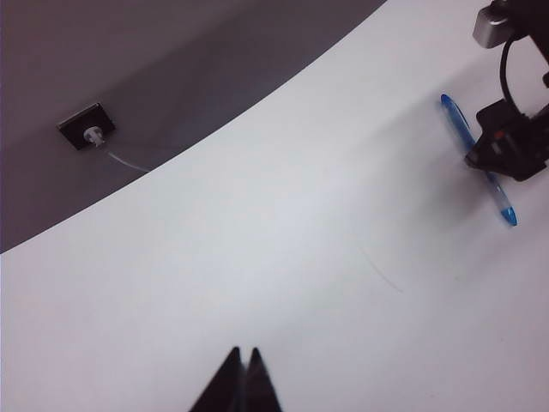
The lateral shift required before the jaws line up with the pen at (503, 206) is 8.8 inches to the right.
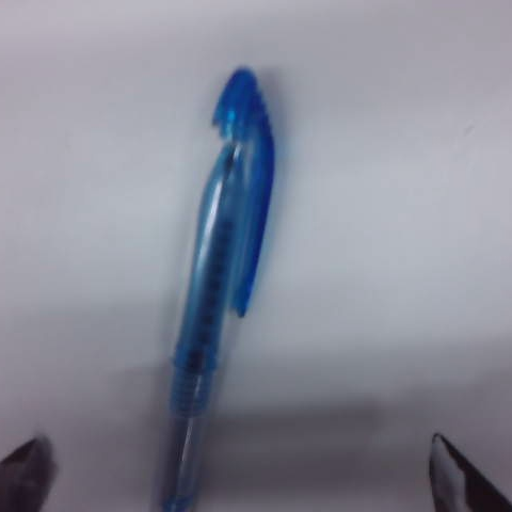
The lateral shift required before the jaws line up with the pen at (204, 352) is 0.5 inches to the left.
